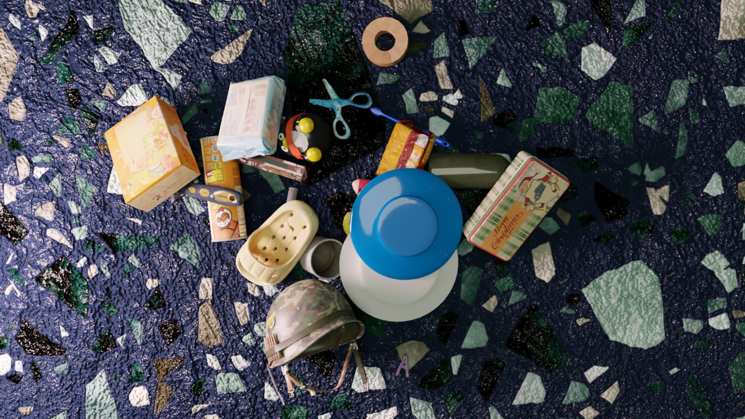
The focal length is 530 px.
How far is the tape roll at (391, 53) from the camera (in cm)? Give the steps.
Endpoints: (385, 16), (385, 67)
Actual span ≈ 10.3 cm
Span in pixels = 67 − 16 = 51 px
Distance from the camera = focal length × actual span / span in pixels = 530 × 10.3 / 51 = 107.0 cm
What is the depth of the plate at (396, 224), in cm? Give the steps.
Endpoints: (350, 224), (462, 224)
Actual span ≈ 21.9 cm
Span in pixels = 462 − 350 = 112 px
Distance from the camera = focal length × actual span / span in pixels = 530 × 21.9 / 112 = 103.6 cm
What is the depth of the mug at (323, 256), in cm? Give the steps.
Endpoints: (320, 236), (320, 280)
Actual span ≈ 9.1 cm
Span in pixels = 280 − 236 = 44 px
Distance from the camera = focal length × actual span / span in pixels = 530 × 9.1 / 44 = 109.6 cm
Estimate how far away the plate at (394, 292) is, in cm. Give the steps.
Endpoints: (339, 275), (457, 275)
Actual span ≈ 23.7 cm
Span in pixels = 457 − 339 = 118 px
Distance from the camera = focal length × actual span / span in pixels = 530 × 23.7 / 118 = 106.4 cm
